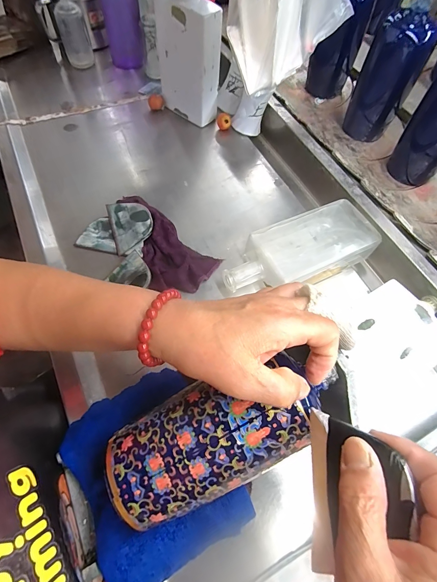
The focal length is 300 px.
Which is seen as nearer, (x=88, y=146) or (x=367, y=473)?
(x=367, y=473)

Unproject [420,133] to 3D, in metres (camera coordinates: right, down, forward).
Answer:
(0.306, -0.238, 0.459)

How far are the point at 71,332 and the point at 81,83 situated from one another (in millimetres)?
650

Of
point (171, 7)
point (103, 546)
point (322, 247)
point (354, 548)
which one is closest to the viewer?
point (354, 548)

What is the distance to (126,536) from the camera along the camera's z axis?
0.804 ft

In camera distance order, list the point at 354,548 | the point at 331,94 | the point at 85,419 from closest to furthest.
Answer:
the point at 354,548 → the point at 85,419 → the point at 331,94

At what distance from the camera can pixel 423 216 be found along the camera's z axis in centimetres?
47.6

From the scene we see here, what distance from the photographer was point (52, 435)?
29.5 cm

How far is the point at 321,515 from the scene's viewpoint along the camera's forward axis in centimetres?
18.6

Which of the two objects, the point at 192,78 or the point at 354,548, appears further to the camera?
the point at 192,78

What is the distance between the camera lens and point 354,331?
35.1 cm

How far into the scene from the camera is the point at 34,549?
0.20 metres

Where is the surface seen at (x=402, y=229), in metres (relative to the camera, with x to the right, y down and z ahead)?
(0.273, -0.091, 0.451)

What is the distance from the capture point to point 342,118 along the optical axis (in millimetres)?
579

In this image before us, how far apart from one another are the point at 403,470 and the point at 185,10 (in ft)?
1.99

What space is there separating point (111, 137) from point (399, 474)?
2.038ft

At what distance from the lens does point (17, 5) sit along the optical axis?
2.154ft

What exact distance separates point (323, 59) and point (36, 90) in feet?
1.90

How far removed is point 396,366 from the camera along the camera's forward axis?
1.102ft

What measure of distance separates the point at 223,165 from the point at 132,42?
1.259 feet

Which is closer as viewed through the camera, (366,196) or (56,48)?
(366,196)

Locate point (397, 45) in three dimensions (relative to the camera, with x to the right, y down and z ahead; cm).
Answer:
(26.4, -36.2, 44.6)

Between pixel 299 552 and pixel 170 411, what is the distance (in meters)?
0.20
